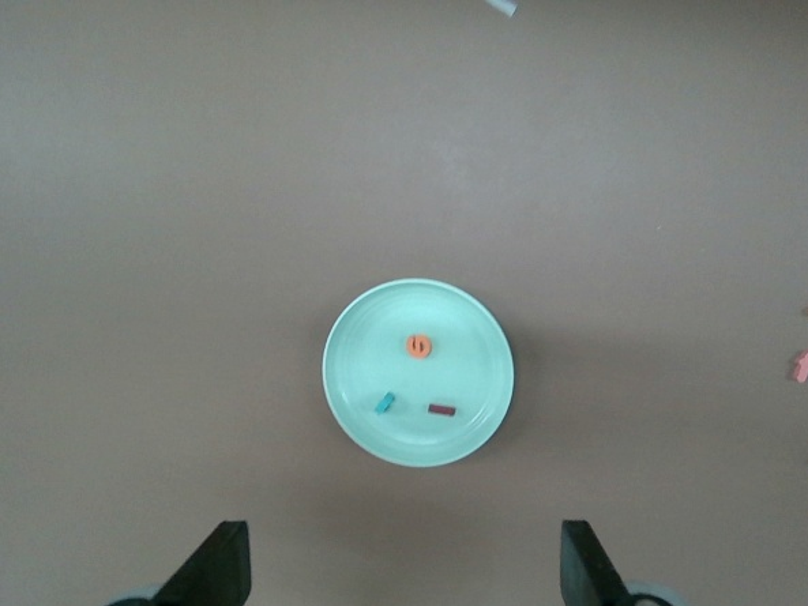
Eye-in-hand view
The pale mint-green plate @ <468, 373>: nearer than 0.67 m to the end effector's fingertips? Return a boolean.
true
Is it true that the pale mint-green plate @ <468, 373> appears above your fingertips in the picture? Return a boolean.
true
